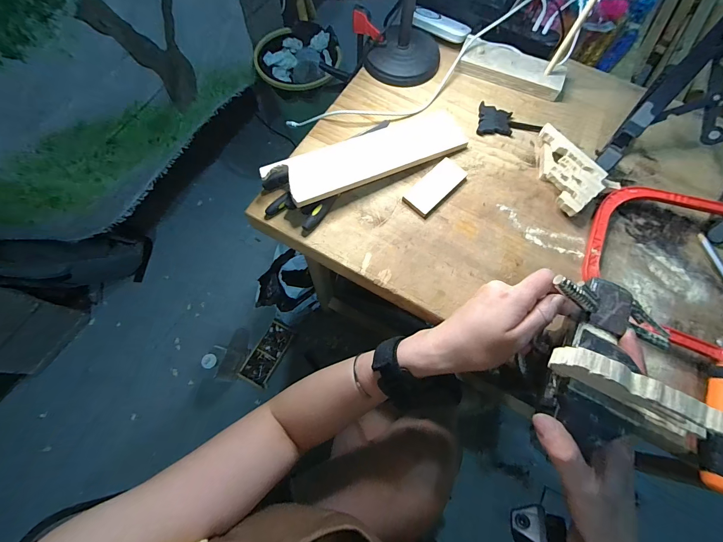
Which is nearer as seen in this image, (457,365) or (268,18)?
(457,365)

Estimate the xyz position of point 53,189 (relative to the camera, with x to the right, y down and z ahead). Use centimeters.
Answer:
(-61.0, -16.1, 64.1)

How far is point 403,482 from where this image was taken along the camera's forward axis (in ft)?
1.153

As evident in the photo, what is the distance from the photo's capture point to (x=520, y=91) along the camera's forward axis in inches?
17.52

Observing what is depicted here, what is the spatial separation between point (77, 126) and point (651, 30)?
6.489ft

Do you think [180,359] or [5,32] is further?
[180,359]

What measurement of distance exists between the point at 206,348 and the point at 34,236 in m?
0.438

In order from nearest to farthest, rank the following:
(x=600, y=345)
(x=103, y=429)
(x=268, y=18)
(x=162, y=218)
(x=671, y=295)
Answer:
(x=600, y=345), (x=671, y=295), (x=103, y=429), (x=268, y=18), (x=162, y=218)

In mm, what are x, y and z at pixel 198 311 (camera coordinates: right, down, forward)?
(-466, 115, 924)

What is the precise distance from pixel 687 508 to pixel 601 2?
1.533 meters

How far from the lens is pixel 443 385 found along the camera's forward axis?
2.507 ft

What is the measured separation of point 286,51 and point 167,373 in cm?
97.0

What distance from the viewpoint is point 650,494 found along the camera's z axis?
2.819 ft

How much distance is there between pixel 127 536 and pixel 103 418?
83.5 centimetres

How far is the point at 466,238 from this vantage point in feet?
1.199

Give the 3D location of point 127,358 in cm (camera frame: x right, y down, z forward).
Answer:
(-63.8, 23.9, 88.5)

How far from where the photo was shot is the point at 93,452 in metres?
0.804

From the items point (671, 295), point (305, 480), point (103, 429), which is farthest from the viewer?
point (103, 429)

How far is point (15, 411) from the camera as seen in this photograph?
0.815 metres

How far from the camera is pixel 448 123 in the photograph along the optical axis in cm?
42.0

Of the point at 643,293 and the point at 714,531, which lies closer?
the point at 643,293

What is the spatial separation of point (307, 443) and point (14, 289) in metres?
0.814

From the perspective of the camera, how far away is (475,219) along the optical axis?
14.77 inches
